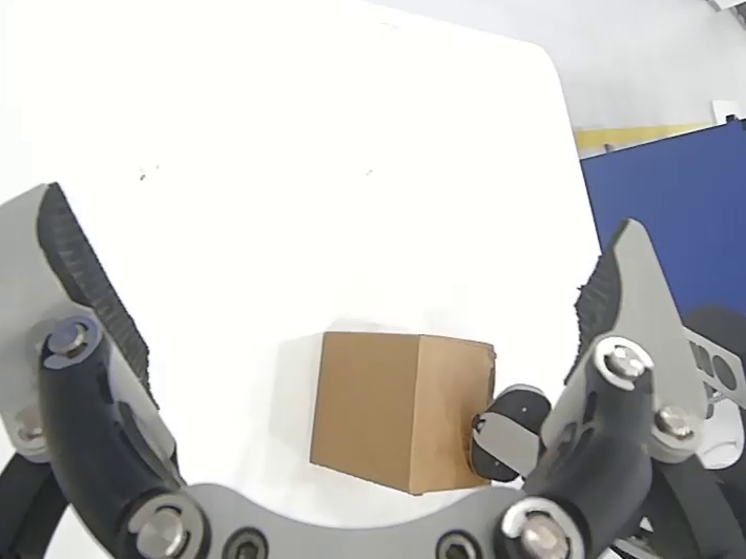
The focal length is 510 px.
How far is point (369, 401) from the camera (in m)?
0.288
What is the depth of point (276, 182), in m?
0.329
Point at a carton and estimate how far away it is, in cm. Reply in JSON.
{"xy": [391, 407], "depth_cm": 27.5}
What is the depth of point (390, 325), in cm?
38.0
